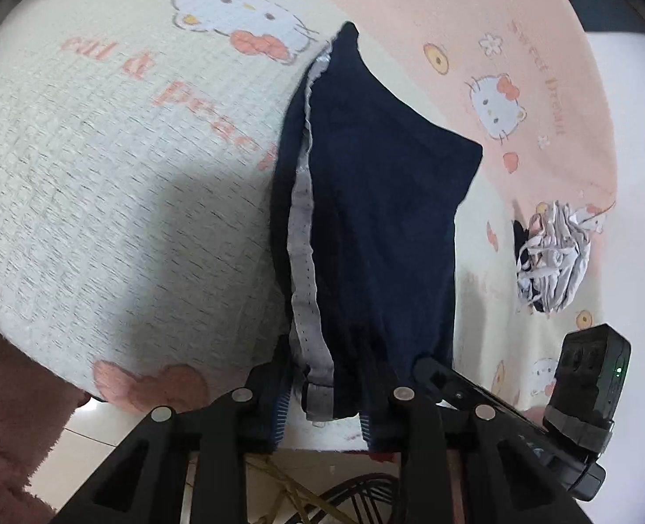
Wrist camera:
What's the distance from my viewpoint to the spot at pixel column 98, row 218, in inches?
Estimated at 4.0 inches.

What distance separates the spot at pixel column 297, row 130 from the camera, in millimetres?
Close to 176 millimetres.

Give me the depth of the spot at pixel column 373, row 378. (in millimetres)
I'd say 90 millimetres.

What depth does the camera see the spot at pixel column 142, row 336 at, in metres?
The spot at pixel column 142, row 336 sits about 0.107 metres away.

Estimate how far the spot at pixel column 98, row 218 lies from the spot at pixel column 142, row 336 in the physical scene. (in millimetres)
That's roughly 64 millimetres.

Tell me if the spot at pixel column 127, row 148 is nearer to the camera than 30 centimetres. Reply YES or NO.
YES

